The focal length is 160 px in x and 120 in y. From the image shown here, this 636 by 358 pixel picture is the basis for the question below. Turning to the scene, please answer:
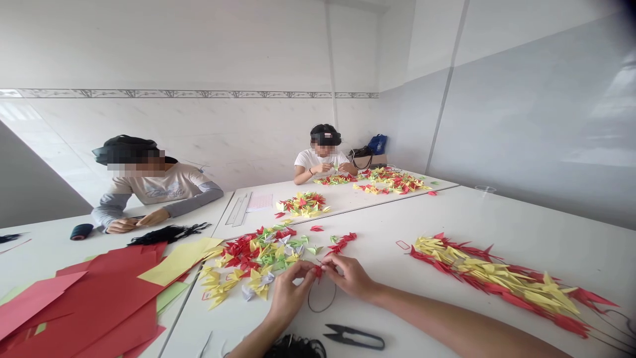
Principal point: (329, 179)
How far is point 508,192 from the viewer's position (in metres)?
1.35

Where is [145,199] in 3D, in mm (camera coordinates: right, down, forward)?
(-1140, 168, 976)

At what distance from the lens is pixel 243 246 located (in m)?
0.49

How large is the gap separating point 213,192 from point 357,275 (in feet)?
3.14

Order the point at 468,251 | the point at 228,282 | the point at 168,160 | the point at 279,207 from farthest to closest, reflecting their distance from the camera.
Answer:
the point at 168,160
the point at 279,207
the point at 468,251
the point at 228,282

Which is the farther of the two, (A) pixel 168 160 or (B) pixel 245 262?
(A) pixel 168 160

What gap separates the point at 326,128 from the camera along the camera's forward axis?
0.96 metres

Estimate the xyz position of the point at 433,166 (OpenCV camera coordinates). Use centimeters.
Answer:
(112.5, -18.1, 168.3)

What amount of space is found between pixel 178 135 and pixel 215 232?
1.83 metres

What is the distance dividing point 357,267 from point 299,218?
362 mm

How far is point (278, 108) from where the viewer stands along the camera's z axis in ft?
5.73

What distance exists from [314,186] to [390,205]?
50.0 centimetres

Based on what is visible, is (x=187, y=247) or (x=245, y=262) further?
(x=187, y=247)

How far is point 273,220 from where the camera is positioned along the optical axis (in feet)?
2.11

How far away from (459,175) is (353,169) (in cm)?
110.4

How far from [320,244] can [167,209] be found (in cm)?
77.7

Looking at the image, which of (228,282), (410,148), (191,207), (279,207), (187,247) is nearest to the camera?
(228,282)

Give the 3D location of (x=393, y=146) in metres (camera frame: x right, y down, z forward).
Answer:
(0.889, -0.597, 2.127)

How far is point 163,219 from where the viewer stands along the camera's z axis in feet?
2.37

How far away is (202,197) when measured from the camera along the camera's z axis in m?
0.86

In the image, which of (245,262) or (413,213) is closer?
(245,262)

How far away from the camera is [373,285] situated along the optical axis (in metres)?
0.32

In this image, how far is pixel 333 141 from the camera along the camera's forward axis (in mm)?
999
